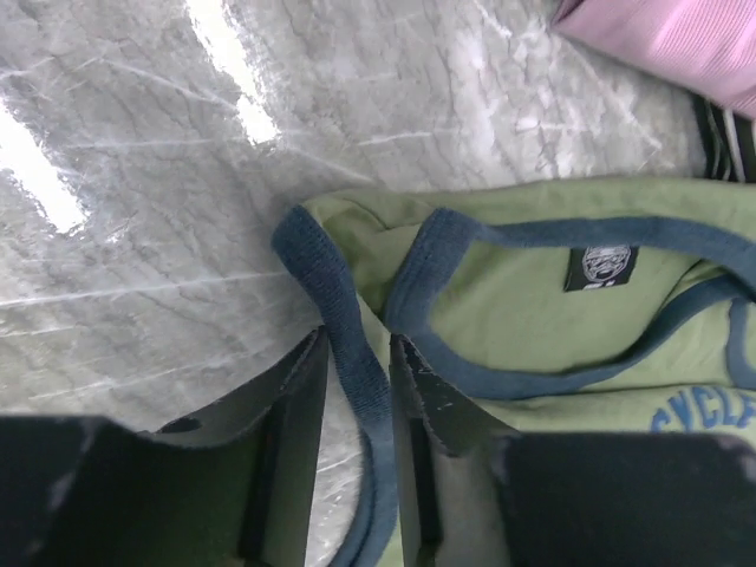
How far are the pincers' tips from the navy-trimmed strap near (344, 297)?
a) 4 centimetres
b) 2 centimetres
b
